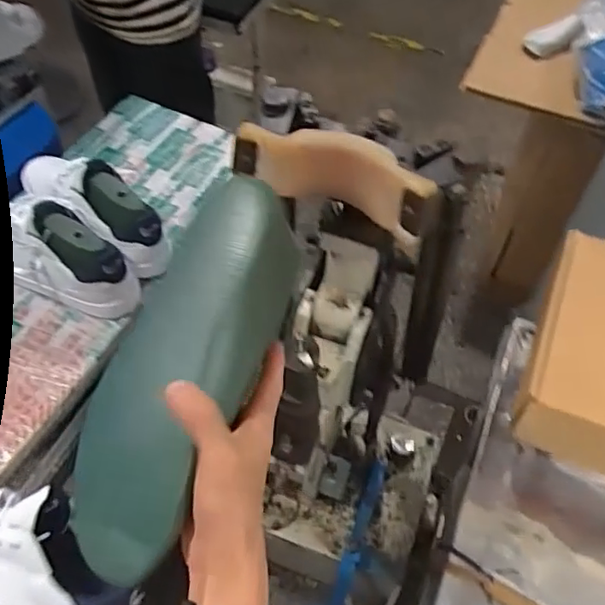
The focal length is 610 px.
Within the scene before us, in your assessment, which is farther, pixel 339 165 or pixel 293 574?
pixel 293 574

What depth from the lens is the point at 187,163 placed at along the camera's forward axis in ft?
3.527

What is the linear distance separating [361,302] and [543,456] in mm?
312

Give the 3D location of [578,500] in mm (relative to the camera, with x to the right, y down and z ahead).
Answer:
(360, 258, 792)

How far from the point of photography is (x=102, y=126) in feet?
3.605

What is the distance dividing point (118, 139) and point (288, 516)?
78.2 centimetres

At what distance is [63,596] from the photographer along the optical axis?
1.639 feet

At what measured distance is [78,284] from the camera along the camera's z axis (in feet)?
2.773

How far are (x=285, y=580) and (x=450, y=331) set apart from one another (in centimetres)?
81.4

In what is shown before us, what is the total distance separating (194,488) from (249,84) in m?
1.743

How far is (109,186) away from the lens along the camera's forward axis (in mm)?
852

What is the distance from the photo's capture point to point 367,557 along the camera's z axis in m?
1.152

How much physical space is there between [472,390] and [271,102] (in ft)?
3.918

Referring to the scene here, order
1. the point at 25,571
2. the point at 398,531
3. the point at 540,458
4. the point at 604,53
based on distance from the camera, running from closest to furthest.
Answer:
1. the point at 25,571
2. the point at 540,458
3. the point at 398,531
4. the point at 604,53

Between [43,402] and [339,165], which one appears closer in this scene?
[339,165]

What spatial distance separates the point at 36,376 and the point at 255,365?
45.2cm

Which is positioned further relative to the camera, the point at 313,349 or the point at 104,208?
the point at 104,208

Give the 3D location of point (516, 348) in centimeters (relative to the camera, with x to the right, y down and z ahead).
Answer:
(31.8, 6.8, 90.0)

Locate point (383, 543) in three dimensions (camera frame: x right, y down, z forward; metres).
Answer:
(0.155, 0.463, 1.164)

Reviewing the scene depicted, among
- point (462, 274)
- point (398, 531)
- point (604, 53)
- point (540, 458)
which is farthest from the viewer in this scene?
point (462, 274)

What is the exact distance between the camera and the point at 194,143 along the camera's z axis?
109.5cm

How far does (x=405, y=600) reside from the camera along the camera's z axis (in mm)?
1180

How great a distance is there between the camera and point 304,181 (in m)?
0.595
